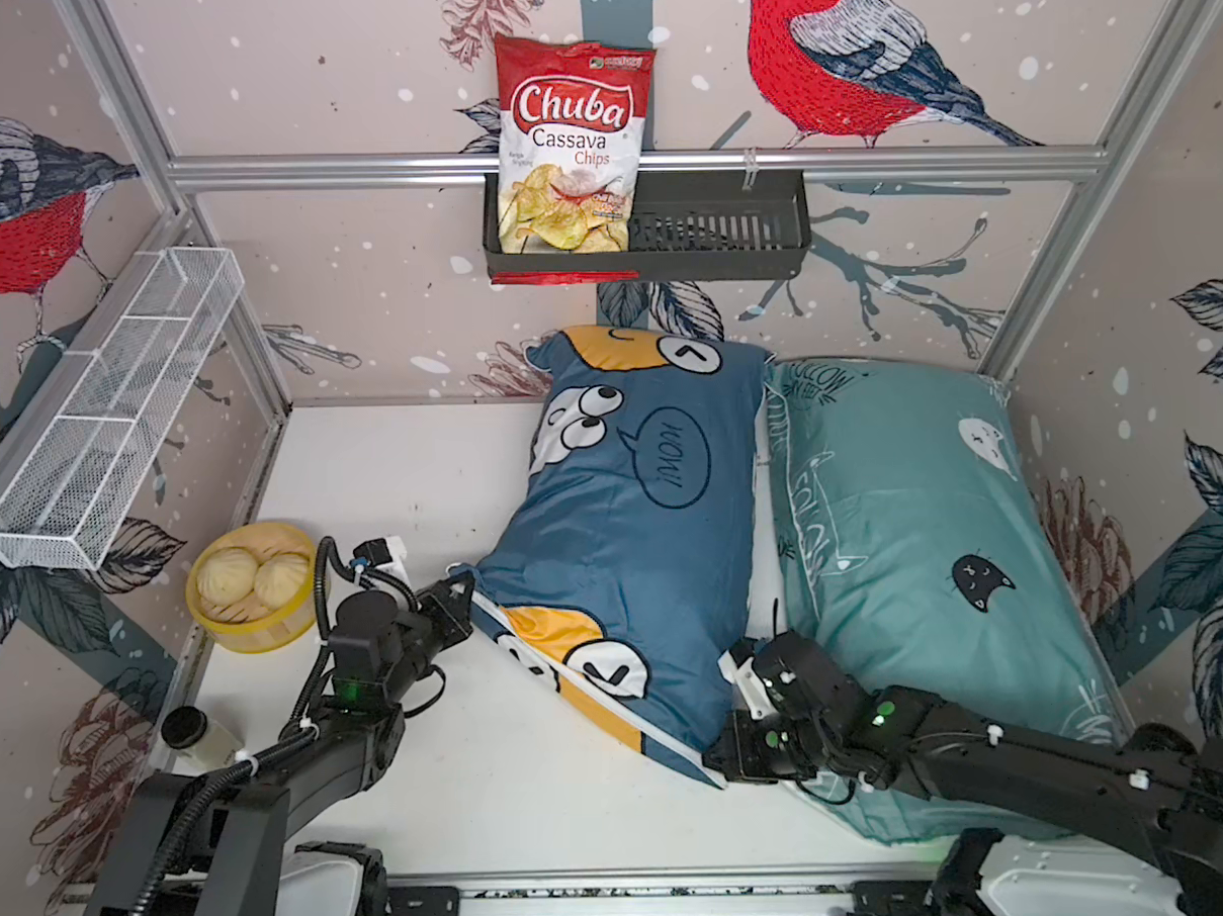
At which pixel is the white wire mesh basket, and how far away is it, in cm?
(68, 507), 71.0 cm
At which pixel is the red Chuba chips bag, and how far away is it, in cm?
(574, 115), 84.5 cm
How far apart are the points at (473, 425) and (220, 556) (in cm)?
45.5
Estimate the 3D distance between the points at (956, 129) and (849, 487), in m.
0.48
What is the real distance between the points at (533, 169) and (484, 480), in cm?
46.9
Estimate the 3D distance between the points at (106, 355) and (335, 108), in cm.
40.2
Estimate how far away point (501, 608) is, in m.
0.86
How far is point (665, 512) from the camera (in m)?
0.90
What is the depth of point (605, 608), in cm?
84.4
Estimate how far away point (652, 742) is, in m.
0.83
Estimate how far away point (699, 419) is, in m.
1.02
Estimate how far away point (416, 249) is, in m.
1.07
